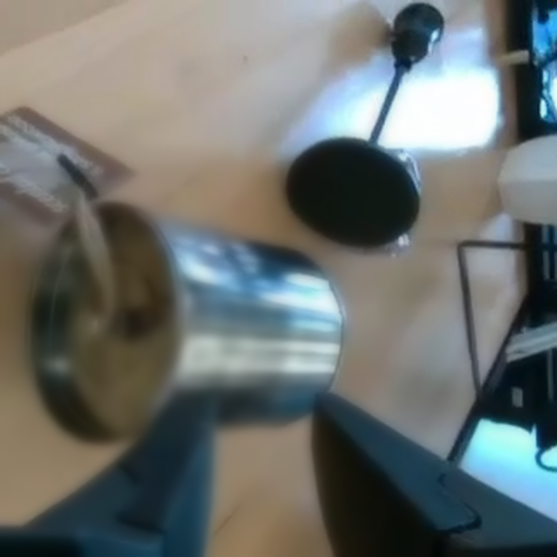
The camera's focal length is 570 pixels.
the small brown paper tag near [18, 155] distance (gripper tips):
13.4 centimeters
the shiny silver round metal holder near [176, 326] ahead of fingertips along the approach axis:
4.7 centimeters
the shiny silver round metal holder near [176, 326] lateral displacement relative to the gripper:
1.9 centimeters left
